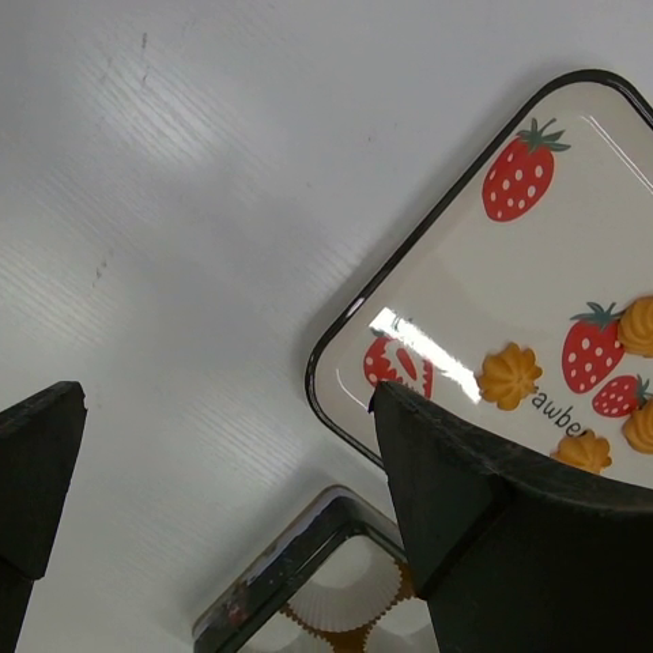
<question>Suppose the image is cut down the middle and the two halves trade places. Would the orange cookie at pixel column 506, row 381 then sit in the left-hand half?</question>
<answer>yes</answer>
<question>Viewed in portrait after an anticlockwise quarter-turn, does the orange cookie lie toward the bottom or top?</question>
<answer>top</answer>
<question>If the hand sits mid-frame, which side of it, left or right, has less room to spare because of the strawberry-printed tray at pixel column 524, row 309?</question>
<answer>right</answer>
